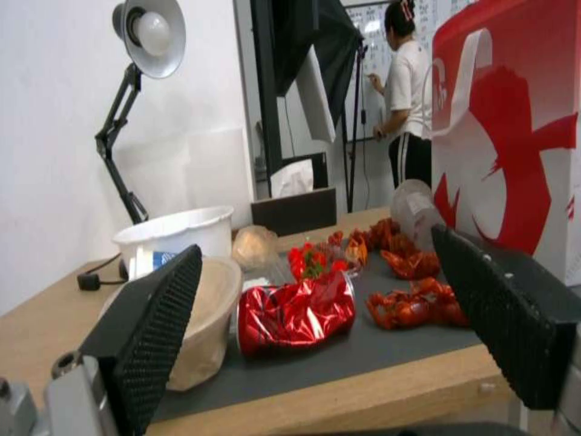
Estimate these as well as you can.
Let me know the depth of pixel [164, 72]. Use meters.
0.558 m
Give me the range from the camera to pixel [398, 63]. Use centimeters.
203.4 cm
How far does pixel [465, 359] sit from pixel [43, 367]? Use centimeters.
49.1 cm
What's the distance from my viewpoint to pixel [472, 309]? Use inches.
3.9 in
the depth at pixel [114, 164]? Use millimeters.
725 mm
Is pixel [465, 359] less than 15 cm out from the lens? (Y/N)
N
